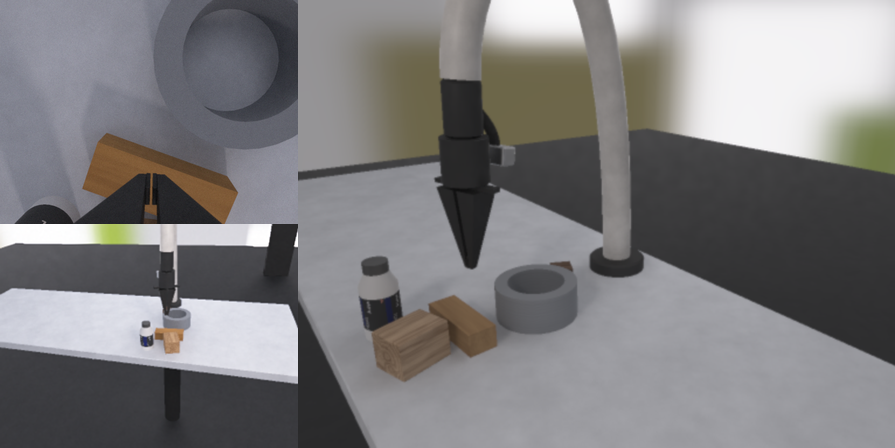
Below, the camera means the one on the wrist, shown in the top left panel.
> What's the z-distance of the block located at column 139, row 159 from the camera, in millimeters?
178 millimeters
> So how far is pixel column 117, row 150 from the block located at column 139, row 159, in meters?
0.016 meters
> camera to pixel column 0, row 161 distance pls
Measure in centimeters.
21.5 centimeters
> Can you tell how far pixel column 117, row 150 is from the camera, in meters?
0.178 meters
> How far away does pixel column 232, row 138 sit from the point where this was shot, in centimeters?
15.5 centimeters
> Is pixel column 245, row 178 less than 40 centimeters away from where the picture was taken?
yes
